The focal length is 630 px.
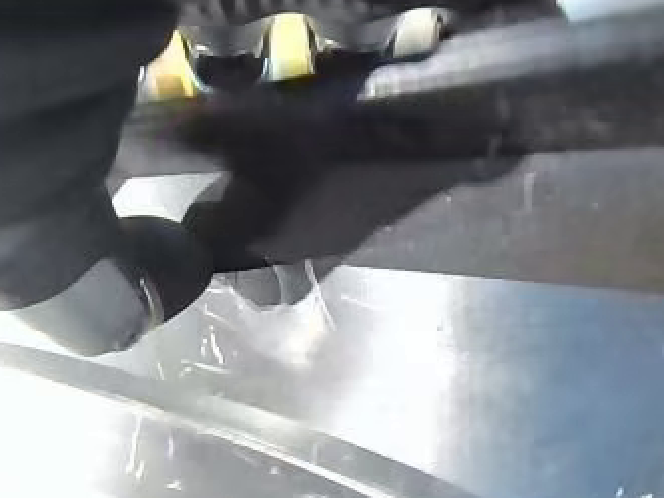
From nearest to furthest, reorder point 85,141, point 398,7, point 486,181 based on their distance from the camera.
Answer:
point 85,141, point 398,7, point 486,181

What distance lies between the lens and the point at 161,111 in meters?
0.135

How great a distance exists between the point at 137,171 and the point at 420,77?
68 millimetres

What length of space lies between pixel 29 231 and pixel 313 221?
65mm

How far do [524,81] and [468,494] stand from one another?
0.263 feet

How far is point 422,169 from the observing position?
12.4 centimetres

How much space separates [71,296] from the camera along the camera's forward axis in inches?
3.64

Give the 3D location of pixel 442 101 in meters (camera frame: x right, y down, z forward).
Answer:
(0.019, -0.026, 0.114)

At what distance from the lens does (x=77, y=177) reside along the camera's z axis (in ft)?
0.243

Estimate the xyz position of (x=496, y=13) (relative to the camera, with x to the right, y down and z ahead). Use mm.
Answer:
(26, -37, 105)

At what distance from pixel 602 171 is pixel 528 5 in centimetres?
3.1

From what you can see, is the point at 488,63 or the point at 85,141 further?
the point at 488,63

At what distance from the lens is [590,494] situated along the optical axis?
0.115 m

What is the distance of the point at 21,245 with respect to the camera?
7.5 cm

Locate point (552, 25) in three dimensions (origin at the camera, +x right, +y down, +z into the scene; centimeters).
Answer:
(3.5, -3.5, 10.5)

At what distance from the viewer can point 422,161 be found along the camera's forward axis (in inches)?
4.84

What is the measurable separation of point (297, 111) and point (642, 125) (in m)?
0.060

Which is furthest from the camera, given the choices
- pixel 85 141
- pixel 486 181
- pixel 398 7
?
pixel 486 181

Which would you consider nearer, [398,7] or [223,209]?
[398,7]

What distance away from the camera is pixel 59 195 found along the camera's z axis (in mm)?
74

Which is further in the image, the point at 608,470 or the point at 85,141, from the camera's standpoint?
the point at 608,470

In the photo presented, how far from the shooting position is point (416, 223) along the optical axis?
0.126 meters
